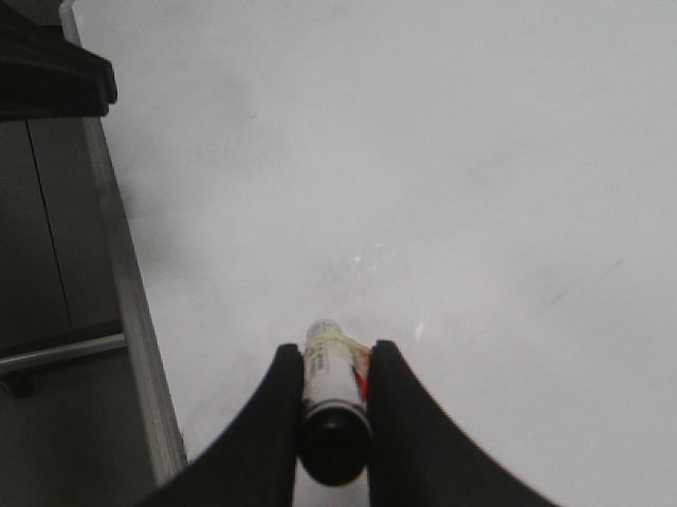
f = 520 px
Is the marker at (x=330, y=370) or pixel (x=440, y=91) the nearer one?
the marker at (x=330, y=370)
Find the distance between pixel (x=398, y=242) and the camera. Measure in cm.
26.2 cm
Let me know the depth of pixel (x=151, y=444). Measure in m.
0.281 m
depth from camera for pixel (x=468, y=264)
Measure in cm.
23.7 cm
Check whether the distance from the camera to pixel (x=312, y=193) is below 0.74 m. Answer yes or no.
yes
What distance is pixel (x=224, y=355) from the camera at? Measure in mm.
289 mm
